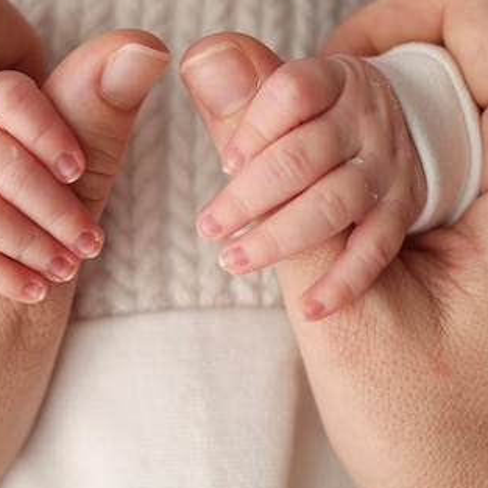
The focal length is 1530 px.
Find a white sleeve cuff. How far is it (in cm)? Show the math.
Location: (437, 127)
Edge pixels: (417, 42), (457, 219)
Span in the image = sqrt((457 - 417)^2 + (219 - 42)^2) = 181 px
True span ≈ 4.2 cm
Depth = focal length * true span / span in the image = 1530 * 4.2 / 181 = 35.5 cm
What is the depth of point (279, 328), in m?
0.374
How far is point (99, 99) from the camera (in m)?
0.343
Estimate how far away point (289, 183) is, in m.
0.325
